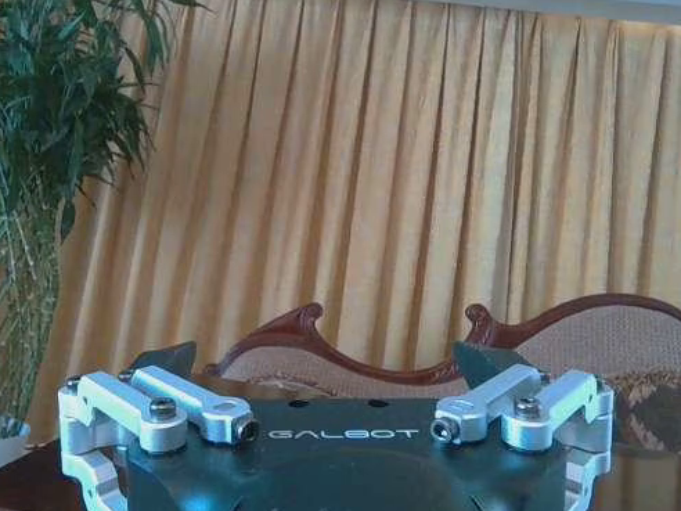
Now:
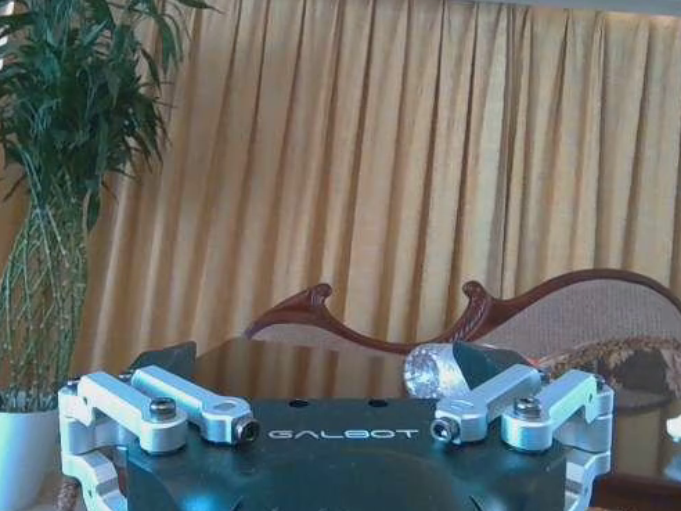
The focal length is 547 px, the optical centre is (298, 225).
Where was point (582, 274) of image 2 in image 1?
[596, 299]
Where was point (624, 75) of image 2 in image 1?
[640, 87]
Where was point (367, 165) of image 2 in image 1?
[365, 177]
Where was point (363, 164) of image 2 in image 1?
[361, 175]
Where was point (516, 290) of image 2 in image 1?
[524, 314]
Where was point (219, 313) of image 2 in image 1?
[203, 332]
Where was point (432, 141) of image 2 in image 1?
[435, 153]
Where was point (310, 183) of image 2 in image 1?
[304, 195]
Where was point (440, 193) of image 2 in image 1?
[443, 208]
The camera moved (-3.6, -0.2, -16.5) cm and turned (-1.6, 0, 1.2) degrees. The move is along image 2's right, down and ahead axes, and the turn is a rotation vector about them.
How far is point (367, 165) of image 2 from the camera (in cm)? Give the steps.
In image 1: (365, 177)
Lens distortion: small
Without the rotation = (365, 177) rotated by (1.6, 0, -1.2) degrees = (364, 160)
Disparity in y = 160 − 165 = -5 px, too small to triangulate
Estimated depth ≈ 259.6 cm
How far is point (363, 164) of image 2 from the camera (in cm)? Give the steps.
In image 1: (361, 175)
Lens distortion: small
Without the rotation = (361, 175) rotated by (1.6, 0, -1.2) degrees = (360, 158)
Disparity in y = 158 − 164 = -6 px, too small to triangulate
Estimated depth ≈ 260.0 cm
